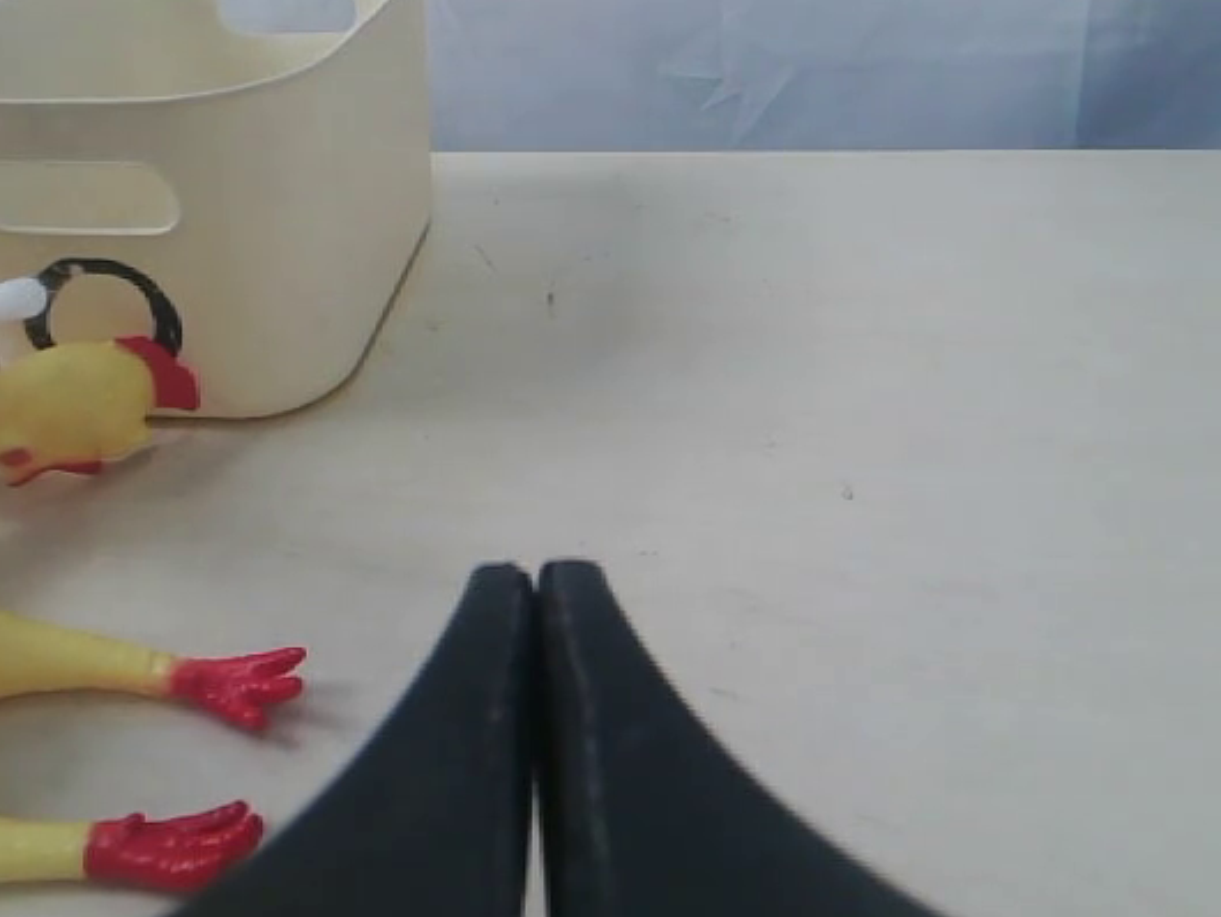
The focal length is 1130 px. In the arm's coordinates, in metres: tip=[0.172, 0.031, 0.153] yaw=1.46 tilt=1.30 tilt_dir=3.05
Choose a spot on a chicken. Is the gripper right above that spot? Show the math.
Chicken: pixel (70, 406)
Spot straight below the gripper: below the image
Error right in the image ≈ -0.171 m
Error up in the image ≈ 0.239 m
Image right, in the arm's axes = (cos(yaw), sin(yaw)) = (cos(1.46), sin(1.46)) = (0.111, 0.994)
Image up, in the arm's axes = (-sin(yaw), cos(yaw)) = (-0.994, 0.111)
Move = error right × image right + error up × image up = -0.171 × (0.111, 0.994) + 0.239 × (-0.994, 0.111) = (-0.257, -0.143) m
New position = tip + move = (0.172, 0.031) + (-0.257, -0.143) = (-0.085, -0.112) m
Length of the move = √((-0.257)² + (-0.143)²) = 0.294 m
Lined up (within 0.02 m)? 0.294 ≥ 0.02, so no
